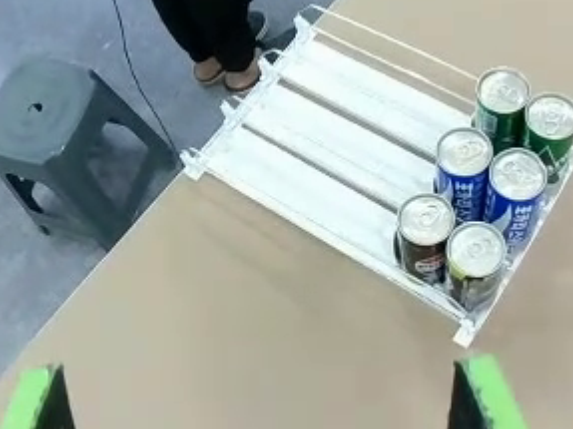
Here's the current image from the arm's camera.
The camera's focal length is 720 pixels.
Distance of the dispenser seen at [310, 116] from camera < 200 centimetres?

yes

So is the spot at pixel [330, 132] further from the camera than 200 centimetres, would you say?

no

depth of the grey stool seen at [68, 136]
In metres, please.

Around 1.481 metres.

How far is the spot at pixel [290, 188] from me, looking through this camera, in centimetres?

Looks like 80.3 centimetres.

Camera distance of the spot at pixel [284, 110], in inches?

Roughly 33.3 inches from the viewpoint.

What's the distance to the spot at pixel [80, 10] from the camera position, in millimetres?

Maybe 2235 millimetres.

